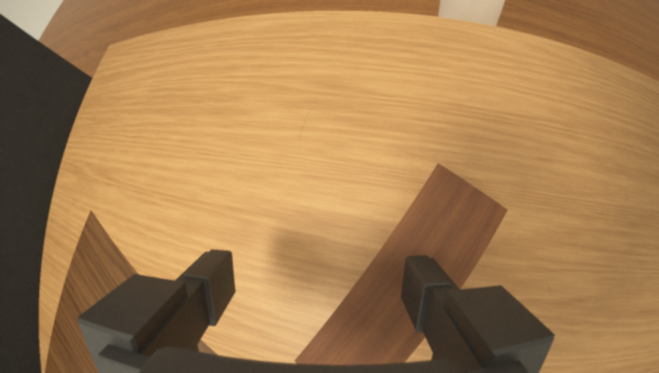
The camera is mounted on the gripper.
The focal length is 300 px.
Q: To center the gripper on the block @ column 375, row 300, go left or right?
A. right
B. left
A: A
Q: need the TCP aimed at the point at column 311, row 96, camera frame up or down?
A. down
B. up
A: B
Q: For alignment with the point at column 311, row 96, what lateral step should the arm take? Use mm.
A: 7 mm to the left
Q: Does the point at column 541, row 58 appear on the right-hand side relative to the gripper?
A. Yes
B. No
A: A
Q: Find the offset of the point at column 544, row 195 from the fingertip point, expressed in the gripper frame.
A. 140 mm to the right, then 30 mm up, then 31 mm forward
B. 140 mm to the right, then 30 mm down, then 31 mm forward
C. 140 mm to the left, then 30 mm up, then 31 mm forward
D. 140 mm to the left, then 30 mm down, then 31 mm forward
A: A
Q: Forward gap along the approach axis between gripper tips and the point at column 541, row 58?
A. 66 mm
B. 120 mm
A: A
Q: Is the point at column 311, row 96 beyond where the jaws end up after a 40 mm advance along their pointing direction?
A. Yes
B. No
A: A
